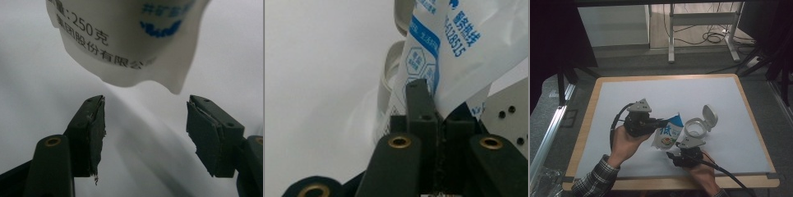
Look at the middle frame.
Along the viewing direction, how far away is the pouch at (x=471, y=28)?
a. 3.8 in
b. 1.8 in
a
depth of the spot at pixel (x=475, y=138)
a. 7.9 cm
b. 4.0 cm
a
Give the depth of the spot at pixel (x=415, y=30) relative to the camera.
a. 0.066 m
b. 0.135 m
b
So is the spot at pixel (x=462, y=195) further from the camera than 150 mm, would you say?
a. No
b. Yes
a
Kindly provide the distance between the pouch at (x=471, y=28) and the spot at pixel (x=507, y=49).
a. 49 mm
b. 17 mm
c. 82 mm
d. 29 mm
b
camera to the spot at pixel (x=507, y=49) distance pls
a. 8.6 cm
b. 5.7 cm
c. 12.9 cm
a
